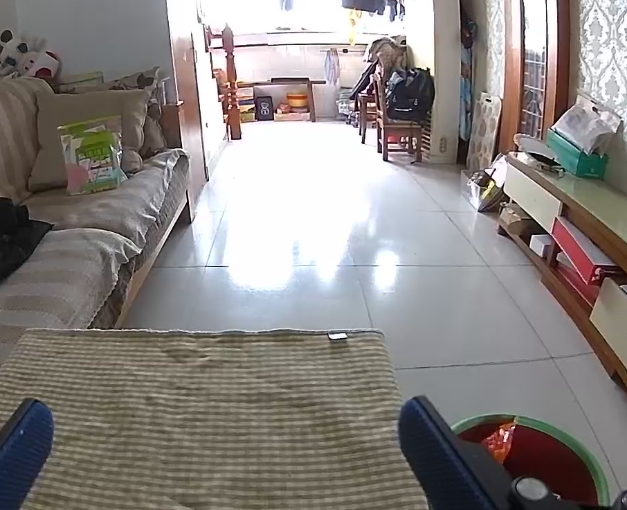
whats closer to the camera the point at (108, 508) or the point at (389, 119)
The point at (108, 508), I think.

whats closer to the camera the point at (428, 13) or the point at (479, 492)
The point at (479, 492), I think.

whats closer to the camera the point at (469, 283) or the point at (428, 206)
The point at (469, 283), I think.

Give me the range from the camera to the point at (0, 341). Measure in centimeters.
The point at (0, 341) sits about 60 cm away.

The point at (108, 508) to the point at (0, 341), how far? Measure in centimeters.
About 47 cm, straight-line.

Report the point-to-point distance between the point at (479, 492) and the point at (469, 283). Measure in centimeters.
About 164 cm.

